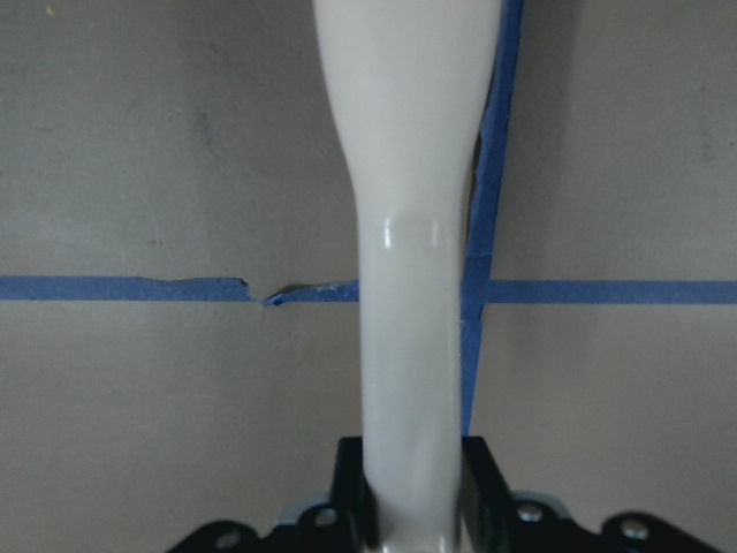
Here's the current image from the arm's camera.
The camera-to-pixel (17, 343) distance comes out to 206 mm.
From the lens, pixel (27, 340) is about 206 mm away.
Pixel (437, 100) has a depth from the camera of 113 mm.
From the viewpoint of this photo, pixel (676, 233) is 188 mm away.
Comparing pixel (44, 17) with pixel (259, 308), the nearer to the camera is pixel (44, 17).
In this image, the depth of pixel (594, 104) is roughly 167 mm.
